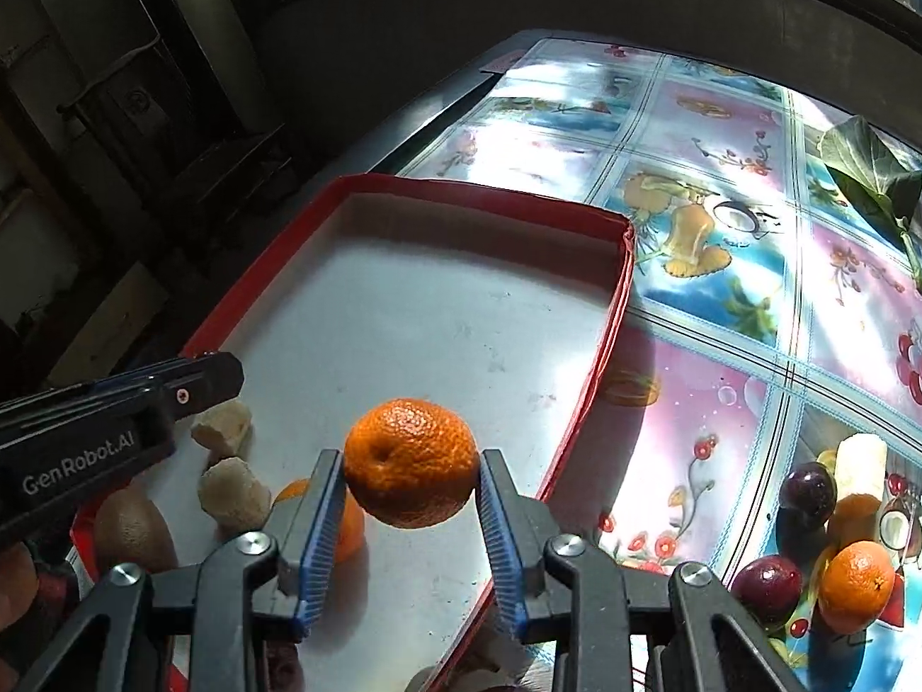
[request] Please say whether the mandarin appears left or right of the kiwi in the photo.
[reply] right
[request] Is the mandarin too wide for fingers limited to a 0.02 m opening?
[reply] yes
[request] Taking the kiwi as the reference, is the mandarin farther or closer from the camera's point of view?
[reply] closer
